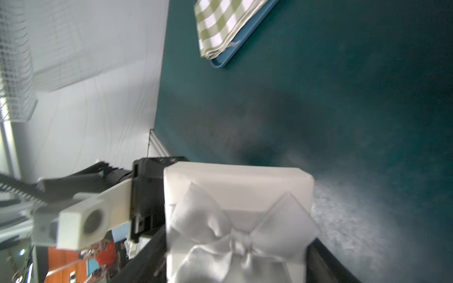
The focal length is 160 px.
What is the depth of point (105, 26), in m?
0.50
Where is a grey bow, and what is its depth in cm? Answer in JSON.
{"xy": [276, 243], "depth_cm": 6.6}
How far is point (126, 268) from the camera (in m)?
0.07
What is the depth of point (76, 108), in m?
0.54
